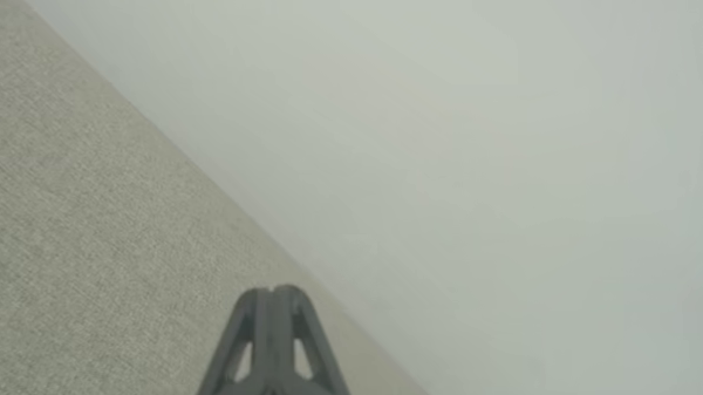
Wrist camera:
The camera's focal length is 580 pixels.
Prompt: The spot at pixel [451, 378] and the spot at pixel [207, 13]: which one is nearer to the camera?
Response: spot at pixel [207, 13]

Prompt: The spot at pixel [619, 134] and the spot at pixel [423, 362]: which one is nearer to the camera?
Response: spot at pixel [619, 134]

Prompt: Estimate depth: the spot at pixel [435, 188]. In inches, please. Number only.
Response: 25.6

